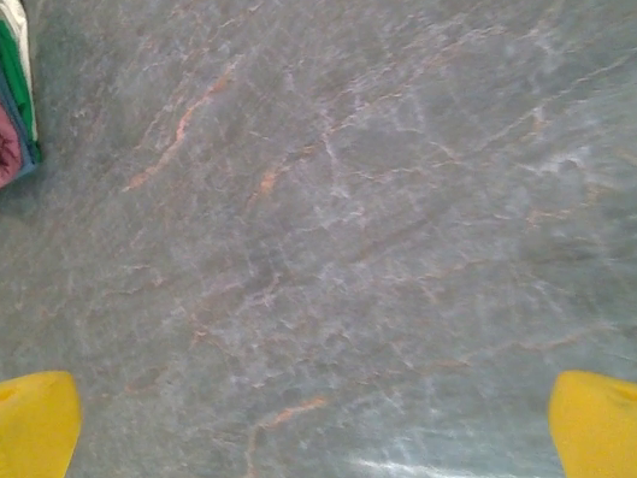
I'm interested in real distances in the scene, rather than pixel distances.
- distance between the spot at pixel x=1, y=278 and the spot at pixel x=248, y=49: 49.1 cm
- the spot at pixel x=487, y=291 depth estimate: 27.9 cm
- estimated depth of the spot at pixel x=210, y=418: 41.2 cm
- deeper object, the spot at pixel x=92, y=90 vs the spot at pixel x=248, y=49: The spot at pixel x=92, y=90
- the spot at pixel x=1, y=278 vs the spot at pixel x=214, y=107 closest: The spot at pixel x=214, y=107
